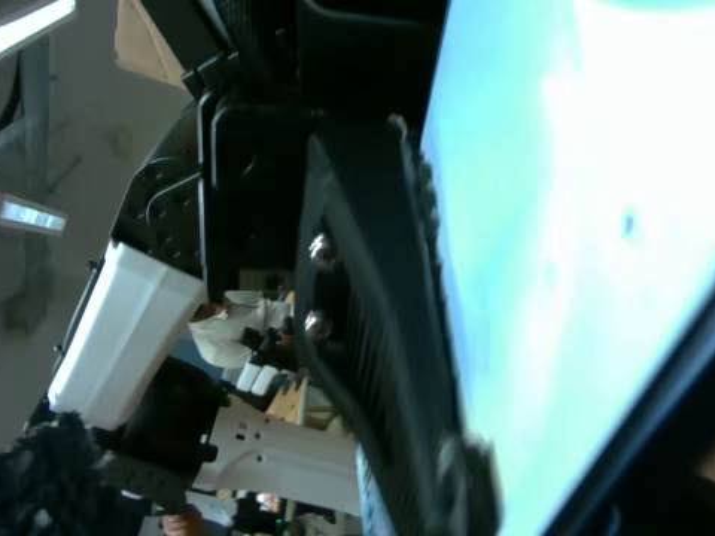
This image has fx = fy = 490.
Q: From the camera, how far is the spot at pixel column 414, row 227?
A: 8.2 cm
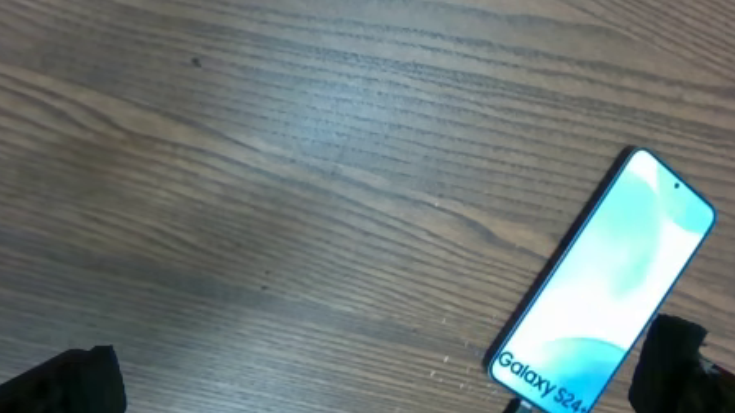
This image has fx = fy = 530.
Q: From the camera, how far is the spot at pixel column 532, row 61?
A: 28.4 cm
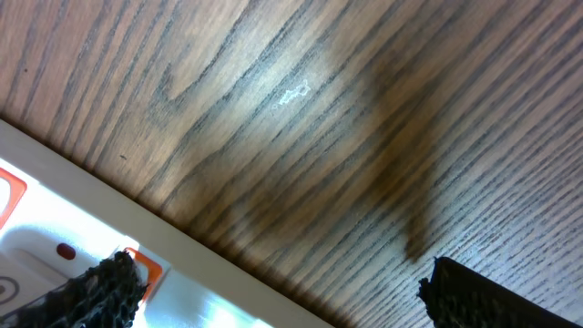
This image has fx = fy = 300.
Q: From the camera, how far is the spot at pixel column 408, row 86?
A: 9.0 cm
